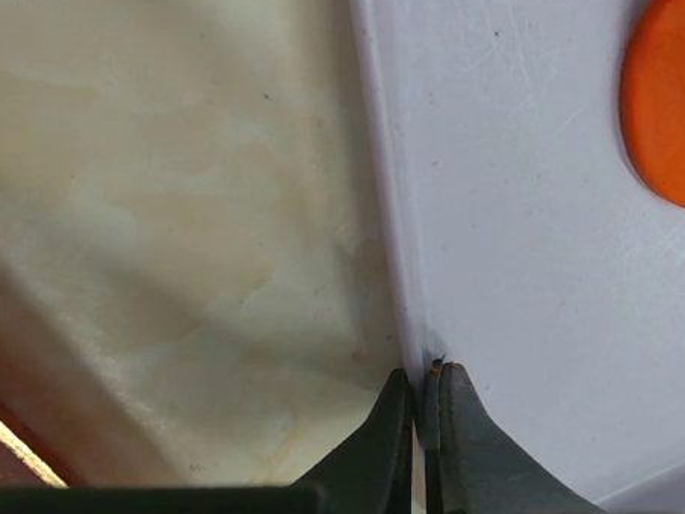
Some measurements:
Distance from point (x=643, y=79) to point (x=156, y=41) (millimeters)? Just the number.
94
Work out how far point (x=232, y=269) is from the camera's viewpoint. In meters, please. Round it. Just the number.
0.13
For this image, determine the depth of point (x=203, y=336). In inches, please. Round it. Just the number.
5
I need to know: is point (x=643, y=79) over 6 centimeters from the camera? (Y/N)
Y.
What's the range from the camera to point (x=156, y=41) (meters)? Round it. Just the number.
0.11
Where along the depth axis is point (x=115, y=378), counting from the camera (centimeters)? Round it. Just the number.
13
